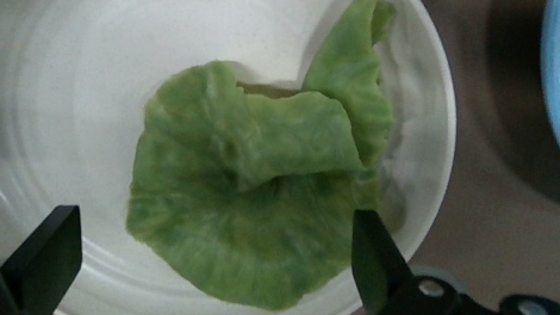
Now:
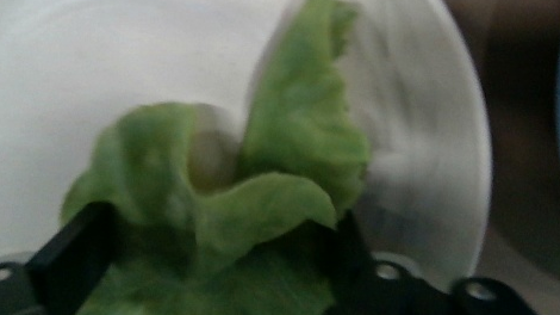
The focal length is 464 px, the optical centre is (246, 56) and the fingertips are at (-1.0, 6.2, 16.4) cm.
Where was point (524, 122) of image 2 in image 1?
[520, 76]
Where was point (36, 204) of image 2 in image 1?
[119, 149]
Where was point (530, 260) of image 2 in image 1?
[527, 182]
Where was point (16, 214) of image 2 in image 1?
[105, 155]
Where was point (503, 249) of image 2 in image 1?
[505, 172]
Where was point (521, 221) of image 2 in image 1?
[518, 151]
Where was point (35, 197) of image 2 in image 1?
[119, 143]
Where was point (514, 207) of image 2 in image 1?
[512, 140]
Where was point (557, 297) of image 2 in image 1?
[550, 214]
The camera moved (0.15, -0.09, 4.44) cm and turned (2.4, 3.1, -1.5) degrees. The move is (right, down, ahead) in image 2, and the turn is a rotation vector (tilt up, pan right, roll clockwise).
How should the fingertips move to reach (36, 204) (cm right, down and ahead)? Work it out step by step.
In image 1: (119, 149)
Lens distortion: small
With the camera's turn undone = (119, 149) rotated by (-2.4, -3.1, 1.5) degrees = (88, 167)
Disparity in x = 88 − 36 = 52 px
Pixels from centre = 88 − 246 = -158 px
Depth = (focal length × move right − pixels from centre × move ahead) ÷ disparity = (464 × 0.15 − (-158) × 4.44) ÷ 52 = (69.6 − (-701.52)) ÷ 52 = 771.12 ÷ 52 = 14.8 cm
Right of the camera = (x − centre x) × depth ÷ focal length = (36 − 246) × 14.8 ÷ 464 = -6.7 cm
Down from the camera = (y − centre y) × depth ÷ focal length = (204 − 56) × 14.8 ÷ 464 = 4.7 cm
Offset = (right, down, depth) − fingertips = (-6.7, 4.7, 14.8) − (-1.0, 6.2, 16.4) = (-5.7, -1.5, -1.6) cm
Between the fingers? no
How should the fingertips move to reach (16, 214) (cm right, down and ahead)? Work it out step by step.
In image 1: (105, 155)
Lens distortion: small
With the camera's turn undone = (105, 155) rotated by (-2.4, -3.1, 1.5) degrees = (73, 173)
Disparity in x = 73 − 16 = 57 px
Pixels from centre = 73 − 246 = -173 px
Depth = (focal length × move right − pixels from centre × move ahead) ÷ disparity = (464 × 0.15 − (-173) × 4.44) ÷ 57 = (69.6 − (-768.12)) ÷ 57 = 837.72 ÷ 57 = 14.7 cm
Right of the camera = (x − centre x) × depth ÷ focal length = (16 − 246) × 14.7 ÷ 464 = -7.3 cm
Down from the camera = (y − centre y) × depth ÷ focal length = (214 − 56) × 14.7 ÷ 464 = 5.0 cm
Offset = (right, down, depth) − fingertips = (-7.3, 5.0, 14.7) − (-1.0, 6.2, 16.4) = (-6.3, -1.2, -1.7) cm
Between the fingers? no
